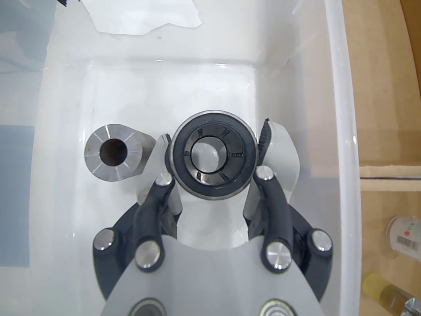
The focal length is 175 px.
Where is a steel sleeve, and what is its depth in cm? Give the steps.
Position in the image: (112, 157)
Opposite edges: (105, 180), (128, 127)
Apparent size = √((128 − 105)² + (180 − 127)²) = 58 px
Physical size ≈ 3.7 cm
Depth = focal length × physical size / apparent size = 175 × 3.7 / 58 = 11.2 cm
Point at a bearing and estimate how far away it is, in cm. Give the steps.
Position in the image: (214, 182)
Opposite edges: (213, 110), (213, 200)
Apparent size = 200 − 110 = 90 px
Physical size ≈ 4.9 cm
Depth = focal length × physical size / apparent size = 175 × 4.9 / 90 = 9.5 cm
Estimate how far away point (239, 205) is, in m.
0.166
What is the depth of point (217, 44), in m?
0.153
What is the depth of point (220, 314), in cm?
4.5
